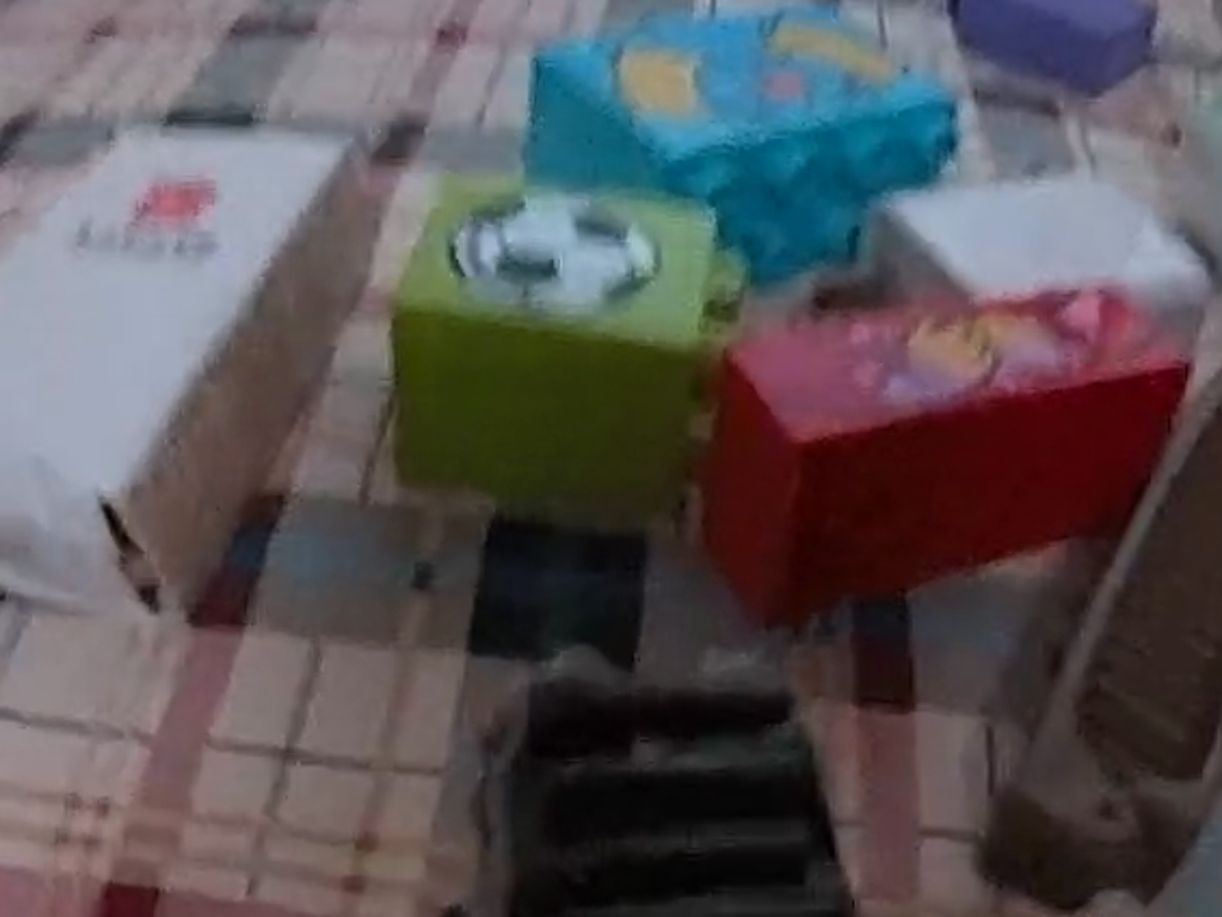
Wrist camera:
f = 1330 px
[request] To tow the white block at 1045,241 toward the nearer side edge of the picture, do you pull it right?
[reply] yes
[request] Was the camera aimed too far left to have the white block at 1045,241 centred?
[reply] yes
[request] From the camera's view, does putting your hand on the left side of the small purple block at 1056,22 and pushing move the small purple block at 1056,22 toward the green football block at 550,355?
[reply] no
